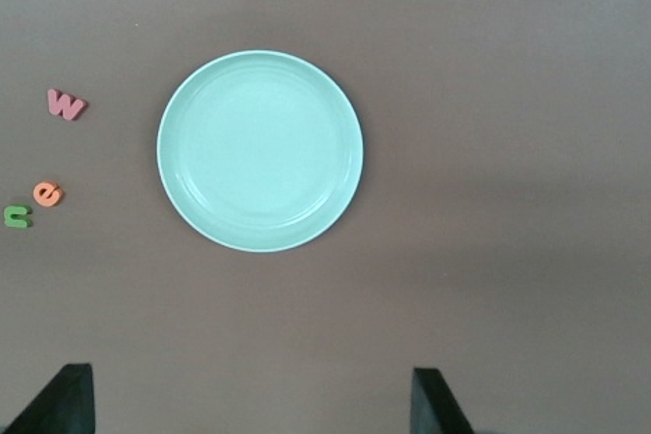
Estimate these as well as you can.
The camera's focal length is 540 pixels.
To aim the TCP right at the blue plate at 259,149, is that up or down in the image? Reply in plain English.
Seen from the hand camera, aiming at the blue plate at 259,149 calls for a shift up.
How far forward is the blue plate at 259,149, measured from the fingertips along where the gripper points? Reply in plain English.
The approach depth from the fingertips to the blue plate at 259,149 is about 38.6cm.
